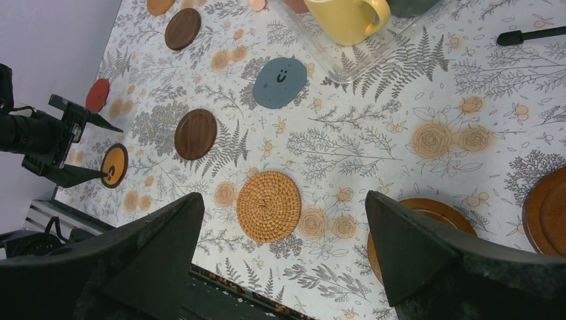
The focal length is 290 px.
[request] would 40 centimeters of forward travel leave the gripper short of the yellow cup
Answer yes or no.
[reply] no
[request] how far r the fingers from the brown wood coaster at x=195, y=133
[reply] From the fingertips, the distance to the brown wood coaster at x=195, y=133 comes to 37 centimeters.
[request] Should you shift left or right to be lined up with the yellow cup?
[reply] Relative to the end effector, the yellow cup falls on the right.
[request] How far off are the gripper fingertips from the tan woven coaster at x=267, y=207?
[reply] The gap from the gripper tips to the tan woven coaster at x=267, y=207 is around 25 centimeters.
